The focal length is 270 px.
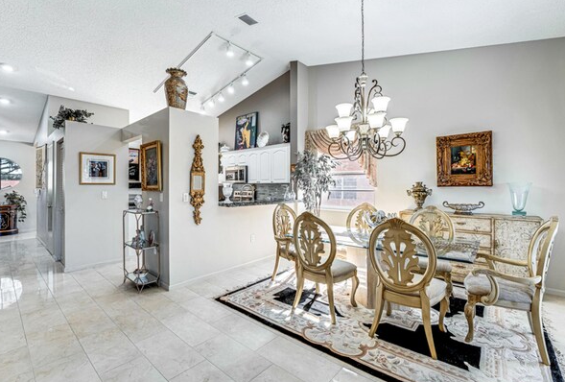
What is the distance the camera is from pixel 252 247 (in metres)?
4.60

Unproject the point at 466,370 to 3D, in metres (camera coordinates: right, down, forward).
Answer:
(1.32, 1.29, 1.99)

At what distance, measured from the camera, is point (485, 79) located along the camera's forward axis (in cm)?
387

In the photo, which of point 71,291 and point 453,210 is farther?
point 453,210

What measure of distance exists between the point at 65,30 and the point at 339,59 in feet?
13.5

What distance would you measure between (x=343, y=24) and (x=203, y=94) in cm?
343

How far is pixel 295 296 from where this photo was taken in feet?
9.99

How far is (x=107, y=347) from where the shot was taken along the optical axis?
7.41 feet

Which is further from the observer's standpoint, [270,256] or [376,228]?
[270,256]

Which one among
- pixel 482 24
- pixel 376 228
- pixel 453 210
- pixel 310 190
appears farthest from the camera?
pixel 310 190

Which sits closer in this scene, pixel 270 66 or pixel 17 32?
pixel 17 32

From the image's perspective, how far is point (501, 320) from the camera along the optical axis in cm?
277

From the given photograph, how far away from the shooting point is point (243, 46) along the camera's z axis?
4529 mm

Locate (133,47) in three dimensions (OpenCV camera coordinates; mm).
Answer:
(-2210, -2130, 3988)

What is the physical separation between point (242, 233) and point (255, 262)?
600 millimetres

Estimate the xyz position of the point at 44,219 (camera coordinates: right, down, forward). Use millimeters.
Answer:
(-5146, 609, 5853)

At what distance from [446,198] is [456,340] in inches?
92.7

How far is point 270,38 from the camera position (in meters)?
4.28

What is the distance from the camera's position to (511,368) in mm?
2037

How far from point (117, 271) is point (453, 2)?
5668 millimetres

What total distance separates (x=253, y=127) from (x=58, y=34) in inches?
144

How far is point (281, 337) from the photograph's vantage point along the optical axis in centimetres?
243

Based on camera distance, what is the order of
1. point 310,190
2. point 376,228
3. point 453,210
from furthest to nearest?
1. point 310,190
2. point 453,210
3. point 376,228
